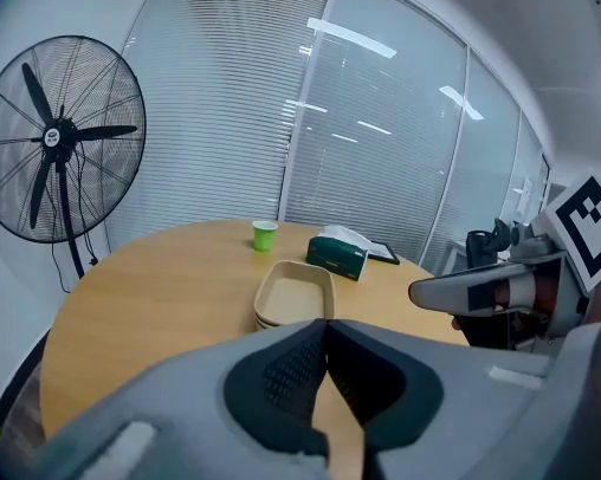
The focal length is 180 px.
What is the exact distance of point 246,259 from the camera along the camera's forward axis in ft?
1.54

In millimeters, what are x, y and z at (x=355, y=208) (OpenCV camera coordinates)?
(316, -183, 988)

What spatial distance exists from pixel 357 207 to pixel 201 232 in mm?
800

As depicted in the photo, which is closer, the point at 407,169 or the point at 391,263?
the point at 391,263

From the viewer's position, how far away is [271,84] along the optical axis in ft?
2.26

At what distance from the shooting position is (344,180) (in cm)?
91.9

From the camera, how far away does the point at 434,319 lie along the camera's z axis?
12.86 inches

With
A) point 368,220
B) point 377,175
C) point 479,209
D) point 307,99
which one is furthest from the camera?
point 479,209

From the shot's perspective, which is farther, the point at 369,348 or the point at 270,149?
the point at 270,149

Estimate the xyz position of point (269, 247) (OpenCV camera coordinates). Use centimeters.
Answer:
(-9.4, 2.3, 53.4)

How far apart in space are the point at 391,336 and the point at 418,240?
1.34 meters

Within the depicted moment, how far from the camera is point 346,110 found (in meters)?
0.77

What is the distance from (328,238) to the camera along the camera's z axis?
484mm

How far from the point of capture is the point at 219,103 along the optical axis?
0.70m

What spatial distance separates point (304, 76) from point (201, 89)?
501mm

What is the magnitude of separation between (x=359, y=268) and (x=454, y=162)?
1.24 metres

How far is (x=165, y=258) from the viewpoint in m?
0.39

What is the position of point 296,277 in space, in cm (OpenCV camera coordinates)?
(-0.9, 7.8, 37.1)

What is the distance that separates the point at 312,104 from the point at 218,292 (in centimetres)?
90.2

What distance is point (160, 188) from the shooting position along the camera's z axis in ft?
2.62

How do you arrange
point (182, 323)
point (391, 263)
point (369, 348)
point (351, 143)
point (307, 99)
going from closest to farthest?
point (369, 348)
point (182, 323)
point (391, 263)
point (307, 99)
point (351, 143)

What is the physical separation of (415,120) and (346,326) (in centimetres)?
124.3
